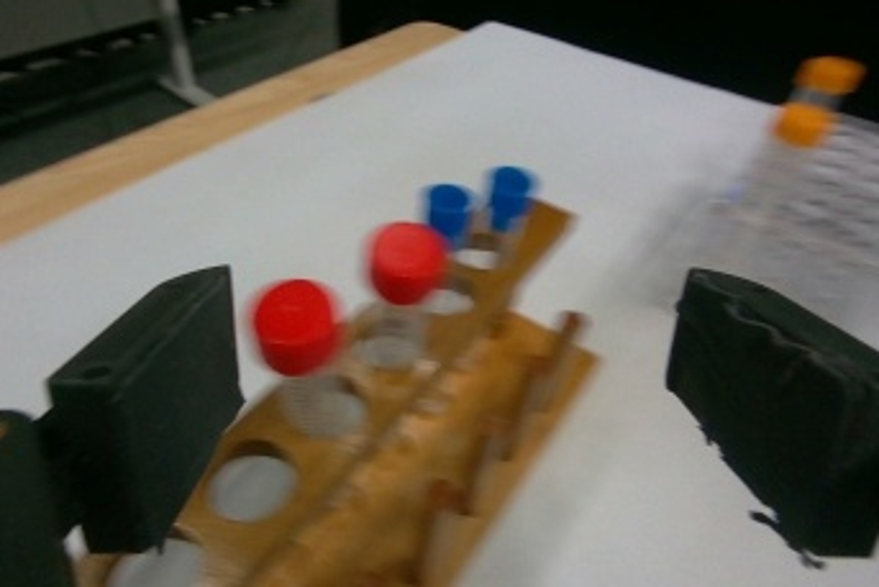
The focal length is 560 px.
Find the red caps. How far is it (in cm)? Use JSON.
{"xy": [293, 326], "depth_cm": 12.4}
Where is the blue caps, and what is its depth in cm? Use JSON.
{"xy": [511, 190], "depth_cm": 18.4}
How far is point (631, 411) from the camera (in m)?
0.266
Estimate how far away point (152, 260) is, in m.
0.330
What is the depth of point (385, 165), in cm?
41.6
